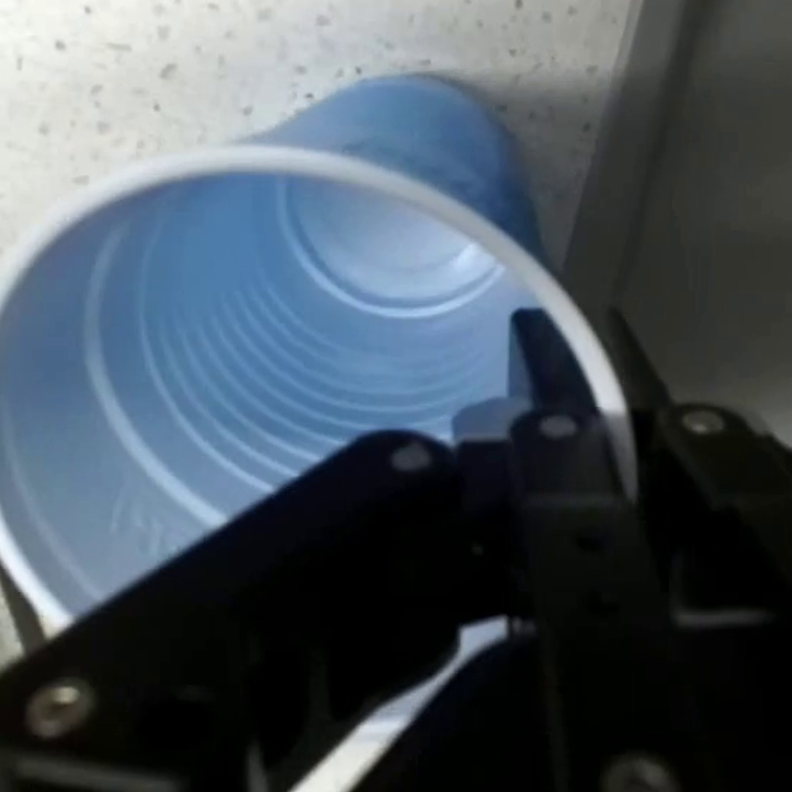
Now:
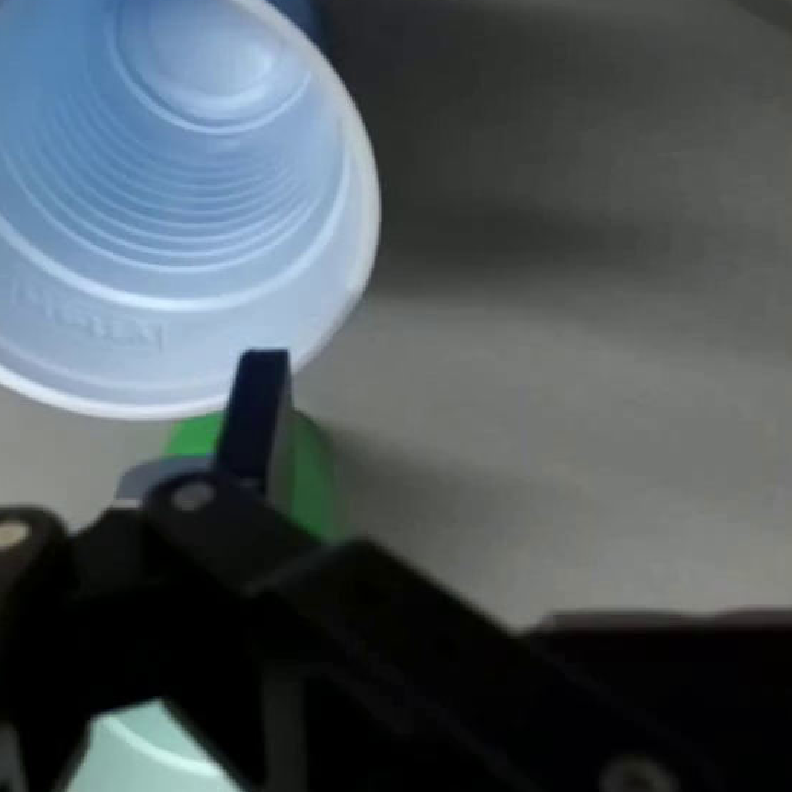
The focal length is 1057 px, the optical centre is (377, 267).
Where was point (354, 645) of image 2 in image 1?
on the gripper
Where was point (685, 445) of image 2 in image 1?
out of view
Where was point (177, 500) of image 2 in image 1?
on the gripper
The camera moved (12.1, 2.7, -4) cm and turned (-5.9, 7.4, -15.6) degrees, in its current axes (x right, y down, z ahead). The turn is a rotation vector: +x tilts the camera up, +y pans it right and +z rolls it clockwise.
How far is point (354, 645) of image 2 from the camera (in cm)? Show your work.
Same point in image 1: it moves with the camera, so can't triangulate
Estimated depth ≈ 8.4 cm
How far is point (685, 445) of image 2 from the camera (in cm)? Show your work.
Same point in image 1: out of view, so can't triangulate
Estimated depth ≈ 37.0 cm
